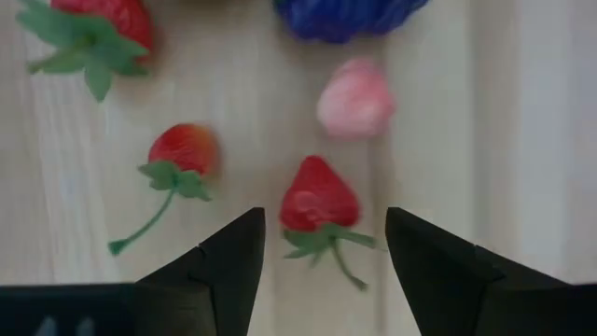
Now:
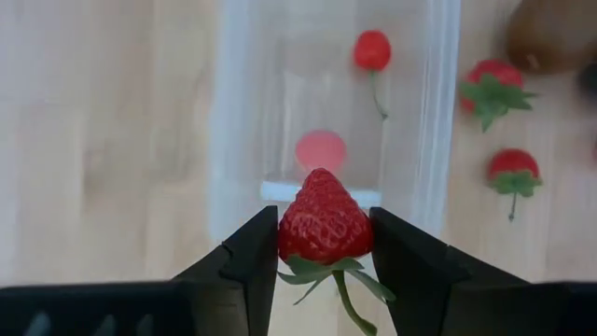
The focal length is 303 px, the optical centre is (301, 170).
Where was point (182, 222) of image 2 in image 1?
out of view
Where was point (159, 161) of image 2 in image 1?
out of view
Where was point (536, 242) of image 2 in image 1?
hidden
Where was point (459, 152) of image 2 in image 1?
[102, 142]
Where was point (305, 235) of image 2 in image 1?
moved
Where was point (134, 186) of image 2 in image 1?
out of view
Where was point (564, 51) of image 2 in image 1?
out of view
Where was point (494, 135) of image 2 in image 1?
[155, 108]
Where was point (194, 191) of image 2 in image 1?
out of view
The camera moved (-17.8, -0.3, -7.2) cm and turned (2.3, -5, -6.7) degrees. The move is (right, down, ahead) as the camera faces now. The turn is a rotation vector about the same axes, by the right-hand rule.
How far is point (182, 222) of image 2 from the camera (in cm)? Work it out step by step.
Same point in image 1: out of view, so can't triangulate
Estimated depth ≈ 21.2 cm
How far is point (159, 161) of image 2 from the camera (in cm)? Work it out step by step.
Same point in image 1: out of view, so can't triangulate
Estimated depth ≈ 21.1 cm
